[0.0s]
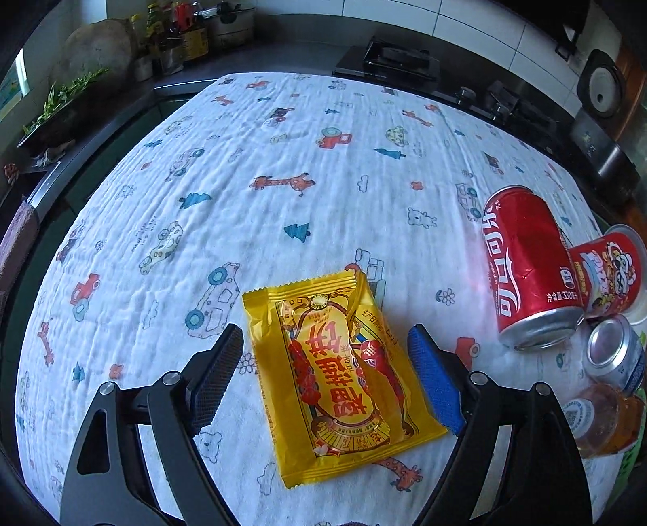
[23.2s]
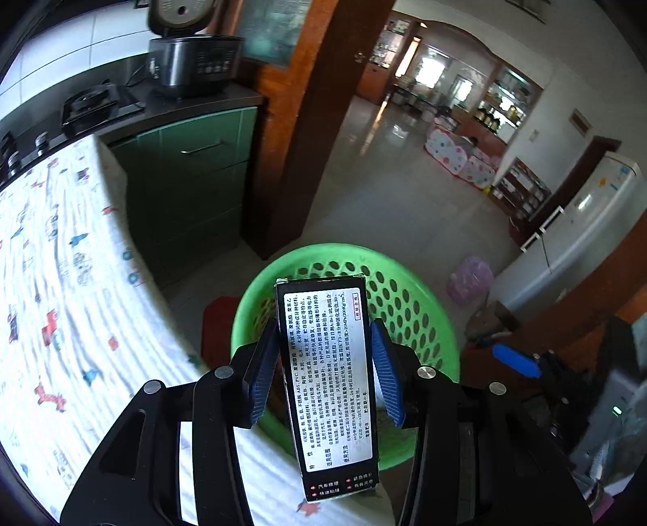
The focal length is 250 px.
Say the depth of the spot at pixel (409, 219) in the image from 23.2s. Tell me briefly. About 182.9 cm.
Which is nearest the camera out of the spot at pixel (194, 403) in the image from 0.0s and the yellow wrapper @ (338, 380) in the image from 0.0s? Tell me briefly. That would be the spot at pixel (194, 403) in the image from 0.0s.
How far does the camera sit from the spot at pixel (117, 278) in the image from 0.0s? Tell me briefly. 14.0 cm or so.
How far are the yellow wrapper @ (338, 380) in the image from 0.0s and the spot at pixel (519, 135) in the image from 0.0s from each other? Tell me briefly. Approximately 63.7 cm.
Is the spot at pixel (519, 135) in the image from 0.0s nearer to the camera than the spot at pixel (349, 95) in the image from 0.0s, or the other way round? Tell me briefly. The spot at pixel (349, 95) in the image from 0.0s, by the look of it.
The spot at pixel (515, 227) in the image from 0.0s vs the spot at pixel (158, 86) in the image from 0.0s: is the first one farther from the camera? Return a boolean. False
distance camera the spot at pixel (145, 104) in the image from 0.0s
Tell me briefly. 39.1 cm, roughly.
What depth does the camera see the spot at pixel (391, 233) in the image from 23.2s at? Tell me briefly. Depth: 163.9 cm.
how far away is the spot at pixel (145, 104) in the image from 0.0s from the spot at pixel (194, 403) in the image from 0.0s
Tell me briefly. ~66.1 cm
